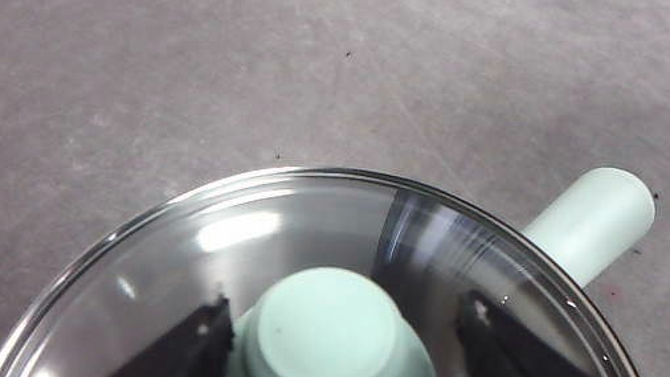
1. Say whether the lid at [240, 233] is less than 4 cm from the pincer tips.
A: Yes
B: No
B
